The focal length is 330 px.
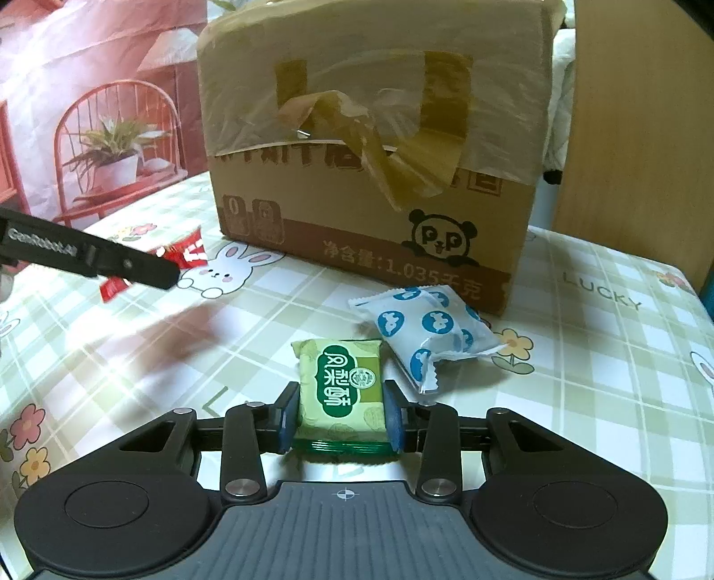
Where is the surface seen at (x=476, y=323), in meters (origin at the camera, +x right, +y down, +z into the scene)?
(0.072, 0.006, 0.173)

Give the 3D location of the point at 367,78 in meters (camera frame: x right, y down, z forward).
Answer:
(0.014, -0.147, 0.173)

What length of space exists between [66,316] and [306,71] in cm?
30.2

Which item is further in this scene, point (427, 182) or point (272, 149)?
point (272, 149)

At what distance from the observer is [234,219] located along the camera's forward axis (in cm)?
31.9

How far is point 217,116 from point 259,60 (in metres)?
0.077

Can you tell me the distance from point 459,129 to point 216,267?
239 millimetres

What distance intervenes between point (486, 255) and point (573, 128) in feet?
1.423

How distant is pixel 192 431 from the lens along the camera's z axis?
0.257ft

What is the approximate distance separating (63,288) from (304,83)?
33.3 centimetres

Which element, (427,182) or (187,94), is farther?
(187,94)

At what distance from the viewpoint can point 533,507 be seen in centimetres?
4.6

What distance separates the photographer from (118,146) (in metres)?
0.711

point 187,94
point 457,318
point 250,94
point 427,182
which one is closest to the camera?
point 427,182

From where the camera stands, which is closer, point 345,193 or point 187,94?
point 345,193

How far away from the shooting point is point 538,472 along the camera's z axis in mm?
55

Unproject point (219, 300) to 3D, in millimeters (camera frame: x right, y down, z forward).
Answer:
(-100, -9, 252)

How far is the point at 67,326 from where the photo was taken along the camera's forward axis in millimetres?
227

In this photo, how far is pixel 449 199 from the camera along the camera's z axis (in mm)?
196

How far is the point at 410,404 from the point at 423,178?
0.329 ft

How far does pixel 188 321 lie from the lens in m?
0.231

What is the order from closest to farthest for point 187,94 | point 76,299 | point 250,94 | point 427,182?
point 427,182
point 250,94
point 76,299
point 187,94

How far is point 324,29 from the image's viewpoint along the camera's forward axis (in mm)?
160
